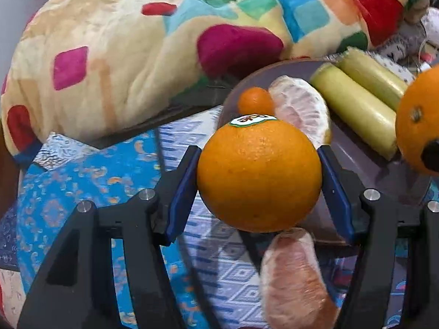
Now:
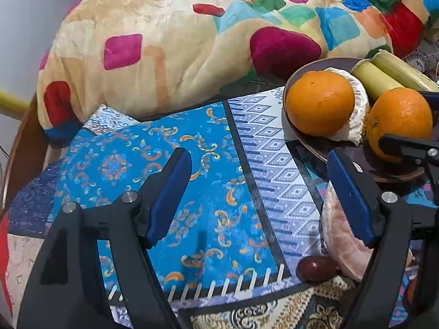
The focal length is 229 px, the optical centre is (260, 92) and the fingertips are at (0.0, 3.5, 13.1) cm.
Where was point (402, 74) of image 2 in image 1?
[374, 79]
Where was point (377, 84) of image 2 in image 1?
[343, 96]
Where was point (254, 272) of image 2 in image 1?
out of view
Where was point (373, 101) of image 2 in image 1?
[339, 120]
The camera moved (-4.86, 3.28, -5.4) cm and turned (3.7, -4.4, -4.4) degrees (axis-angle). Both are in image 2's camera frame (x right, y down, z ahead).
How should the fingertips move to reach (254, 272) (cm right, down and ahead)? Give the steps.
Same point in image 1: out of view, so can't triangulate
Estimated depth ≈ 12.4 cm
Right of the camera ≈ -0.4 cm
Down from the camera ≈ 12.7 cm
Offset = (right, down, depth) − fingertips = (-0.4, 12.7, 12.4) − (0.0, 3.5, 13.1) = (-0.4, 9.2, -0.7) cm
Would the fingertips close on that exact spot? no
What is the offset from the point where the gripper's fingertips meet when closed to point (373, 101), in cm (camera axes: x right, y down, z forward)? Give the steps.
Same point in image 1: (339, 120)
Lens distortion: large, but it has little effect on this depth
Corrected for the turn = (339, 120) rotated by (-3.7, 4.4, 4.4) degrees = (357, 143)
Parallax in y = 143 − 101 = 42 px
Pixels from centre = 143 − 92 = 51 px
Depth = (focal length × move down − pixels from centre × move ahead) ÷ parallax = (229 × 3.28 − 51 × (-5.4)) ÷ 42 = (751.12 − (-275.4)) ÷ 42 = 1026.52 ÷ 42 = 24.4 cm
Right of the camera ≈ 13.2 cm
Down from the camera ≈ 1.1 cm
Offset = (right, down, depth) − fingertips = (13.2, 1.1, 24.4) − (0.0, 3.5, 13.1) = (13.2, -2.4, 11.3) cm
Would the fingertips close on that exact spot? no
